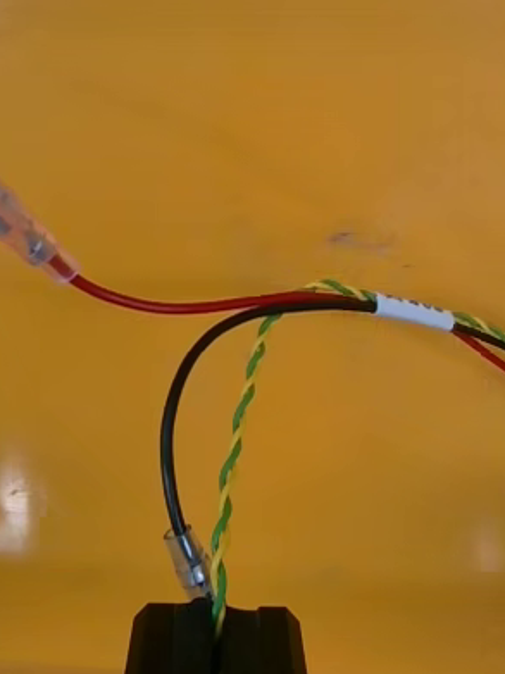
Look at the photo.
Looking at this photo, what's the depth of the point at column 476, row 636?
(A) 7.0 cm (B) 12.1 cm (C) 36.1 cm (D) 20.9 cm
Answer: (D)
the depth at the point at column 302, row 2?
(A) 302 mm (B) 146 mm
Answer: (B)
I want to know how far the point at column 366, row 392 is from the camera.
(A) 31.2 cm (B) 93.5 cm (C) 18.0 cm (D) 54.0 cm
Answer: (C)
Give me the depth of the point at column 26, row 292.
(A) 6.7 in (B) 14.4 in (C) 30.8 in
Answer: (A)
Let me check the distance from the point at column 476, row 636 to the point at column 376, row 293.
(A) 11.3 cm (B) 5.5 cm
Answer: (A)
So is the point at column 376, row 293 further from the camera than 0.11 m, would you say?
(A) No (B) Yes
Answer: (B)
